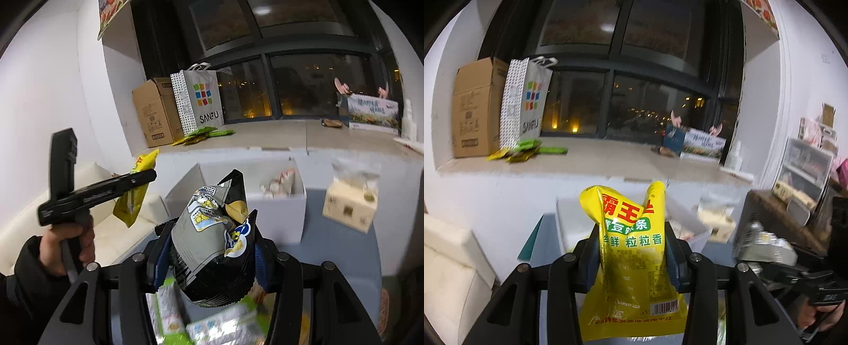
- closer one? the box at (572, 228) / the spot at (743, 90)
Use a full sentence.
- Out of the box at (572, 228) and the spot at (743, 90), closest to the camera is the box at (572, 228).
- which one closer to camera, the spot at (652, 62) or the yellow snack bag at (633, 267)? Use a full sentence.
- Comparing how far the spot at (652, 62) and the yellow snack bag at (633, 267) are from the camera, the nearer is the yellow snack bag at (633, 267).
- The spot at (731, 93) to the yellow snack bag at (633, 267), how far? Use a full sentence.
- Measured point to point, the spot at (731, 93) and the yellow snack bag at (633, 267) are 119.2cm apart.
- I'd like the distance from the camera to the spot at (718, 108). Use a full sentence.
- The spot at (718, 108) appears at a camera distance of 93.7cm.
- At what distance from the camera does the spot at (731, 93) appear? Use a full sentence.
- The spot at (731, 93) has a depth from the camera of 82.7cm.
